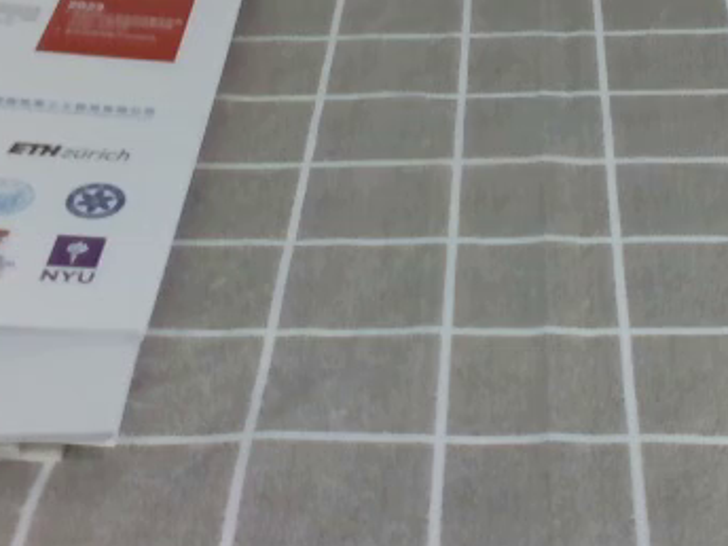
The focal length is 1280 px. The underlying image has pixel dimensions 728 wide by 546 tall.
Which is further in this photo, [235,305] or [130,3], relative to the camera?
[130,3]

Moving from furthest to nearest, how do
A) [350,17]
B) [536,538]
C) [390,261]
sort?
1. [350,17]
2. [390,261]
3. [536,538]

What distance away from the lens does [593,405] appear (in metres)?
0.328

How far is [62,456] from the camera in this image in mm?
323

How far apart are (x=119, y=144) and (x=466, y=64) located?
0.127m

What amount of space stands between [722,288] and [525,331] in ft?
0.196

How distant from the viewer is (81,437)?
12.46 inches

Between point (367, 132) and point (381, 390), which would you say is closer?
point (381, 390)

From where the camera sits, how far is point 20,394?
0.318 meters

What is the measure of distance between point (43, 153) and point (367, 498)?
156 mm

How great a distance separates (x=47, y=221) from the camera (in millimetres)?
368

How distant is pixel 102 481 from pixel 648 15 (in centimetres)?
27.0

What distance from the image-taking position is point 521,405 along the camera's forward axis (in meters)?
0.329

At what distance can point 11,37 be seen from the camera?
444mm

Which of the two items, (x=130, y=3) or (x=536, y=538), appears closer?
(x=536, y=538)

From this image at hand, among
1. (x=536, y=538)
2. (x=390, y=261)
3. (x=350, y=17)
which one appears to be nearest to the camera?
(x=536, y=538)

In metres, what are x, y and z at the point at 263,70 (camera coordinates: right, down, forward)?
(-0.035, -0.070, 0.453)

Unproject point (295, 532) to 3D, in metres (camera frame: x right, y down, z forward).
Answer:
(-0.016, 0.061, 0.304)

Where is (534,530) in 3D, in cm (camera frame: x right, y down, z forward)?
(4.0, 6.1, 30.0)

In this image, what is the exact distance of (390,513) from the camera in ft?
1.005

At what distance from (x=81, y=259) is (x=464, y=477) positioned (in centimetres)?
12.2

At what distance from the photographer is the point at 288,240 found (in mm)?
383

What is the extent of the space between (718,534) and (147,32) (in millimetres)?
259
